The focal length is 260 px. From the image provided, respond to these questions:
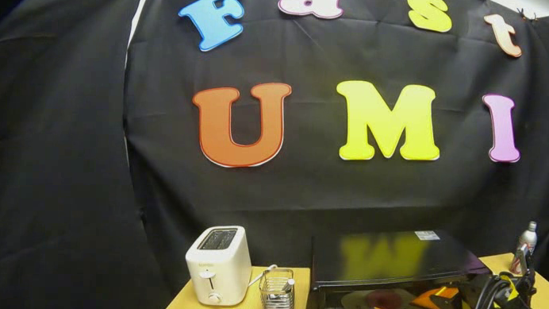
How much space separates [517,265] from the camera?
39.2cm

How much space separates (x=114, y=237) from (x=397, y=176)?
0.889 m

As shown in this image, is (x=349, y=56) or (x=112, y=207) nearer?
(x=112, y=207)

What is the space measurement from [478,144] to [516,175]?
0.228 m

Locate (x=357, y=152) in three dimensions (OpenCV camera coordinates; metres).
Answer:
(0.244, -0.014, 0.728)

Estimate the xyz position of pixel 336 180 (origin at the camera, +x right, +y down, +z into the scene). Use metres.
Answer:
(0.182, 0.085, 0.724)

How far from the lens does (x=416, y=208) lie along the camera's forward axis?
0.670 metres

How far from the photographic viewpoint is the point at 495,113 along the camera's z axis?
63.7 centimetres

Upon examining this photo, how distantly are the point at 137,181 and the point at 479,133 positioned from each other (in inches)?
45.13

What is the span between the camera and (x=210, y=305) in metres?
0.477

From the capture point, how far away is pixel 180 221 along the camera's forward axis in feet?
2.503

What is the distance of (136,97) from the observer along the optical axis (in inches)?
29.46

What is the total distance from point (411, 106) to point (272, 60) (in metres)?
0.461

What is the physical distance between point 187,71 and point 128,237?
61.6 centimetres

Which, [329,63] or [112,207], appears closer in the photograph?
[112,207]

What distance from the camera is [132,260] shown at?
0.662m

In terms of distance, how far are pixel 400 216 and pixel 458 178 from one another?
0.821 ft

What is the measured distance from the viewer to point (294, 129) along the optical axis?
750mm

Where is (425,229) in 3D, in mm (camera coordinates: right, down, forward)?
(476, 248, 663)

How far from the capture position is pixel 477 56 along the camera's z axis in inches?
26.15
